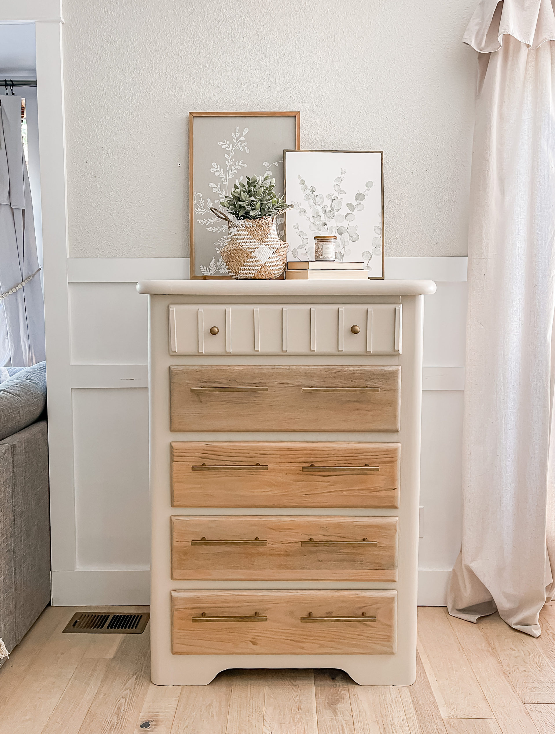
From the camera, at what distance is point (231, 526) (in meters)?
1.53

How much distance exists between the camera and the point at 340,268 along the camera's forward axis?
5.53ft

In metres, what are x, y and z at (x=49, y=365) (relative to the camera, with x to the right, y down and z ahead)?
(-0.76, 0.00, 1.96)

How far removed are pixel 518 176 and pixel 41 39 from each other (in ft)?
5.11

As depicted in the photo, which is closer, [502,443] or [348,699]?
[348,699]

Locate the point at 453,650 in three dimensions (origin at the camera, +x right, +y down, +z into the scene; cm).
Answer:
(53, 85, 176)

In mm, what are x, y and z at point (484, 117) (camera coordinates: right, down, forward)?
(641, -773, 1824)

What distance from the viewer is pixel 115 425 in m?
1.99

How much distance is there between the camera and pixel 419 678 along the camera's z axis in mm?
1625

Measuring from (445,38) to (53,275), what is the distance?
4.85 ft

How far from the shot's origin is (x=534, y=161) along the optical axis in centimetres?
183

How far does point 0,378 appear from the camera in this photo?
90.7 inches

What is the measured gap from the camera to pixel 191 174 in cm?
190

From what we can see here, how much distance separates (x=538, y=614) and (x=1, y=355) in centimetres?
227

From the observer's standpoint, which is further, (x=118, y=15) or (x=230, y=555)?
(x=118, y=15)

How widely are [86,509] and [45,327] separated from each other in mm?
646

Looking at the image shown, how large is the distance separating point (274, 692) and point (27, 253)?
76.4 inches

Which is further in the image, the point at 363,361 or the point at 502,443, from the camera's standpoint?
the point at 502,443

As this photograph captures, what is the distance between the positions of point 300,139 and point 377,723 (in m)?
1.68

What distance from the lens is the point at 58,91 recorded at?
1879 mm

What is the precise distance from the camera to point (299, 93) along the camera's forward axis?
74.7 inches
